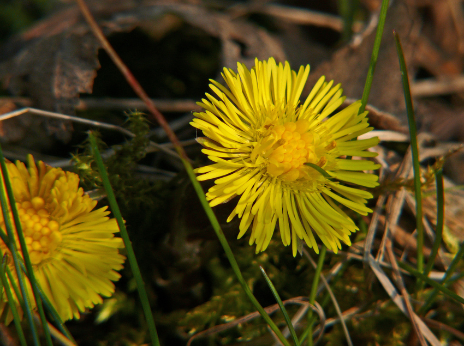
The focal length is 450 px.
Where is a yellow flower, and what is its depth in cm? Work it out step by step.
Position in the image: (284, 156)
Endpoints: (225, 69), (349, 244)
Apparent size = sqrt((349 - 225)**2 + (244 - 69)**2) = 214 px
Actual size ~ 2.8 cm
Depth = focal length * actual size / apparent size = 450 * 2.8 / 214 = 5.9 cm
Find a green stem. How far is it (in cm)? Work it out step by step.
Position in the image: (414, 155)
Endpoints: (394, 32), (422, 269)
Apparent size = sqrt((422 - 394)**2 + (269 - 32)**2) = 239 px
Actual size ~ 3.2 cm
Depth = focal length * actual size / apparent size = 450 * 3.2 / 239 = 6.0 cm
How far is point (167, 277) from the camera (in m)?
0.068
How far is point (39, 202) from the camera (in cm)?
5.4
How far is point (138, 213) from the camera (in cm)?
6.8
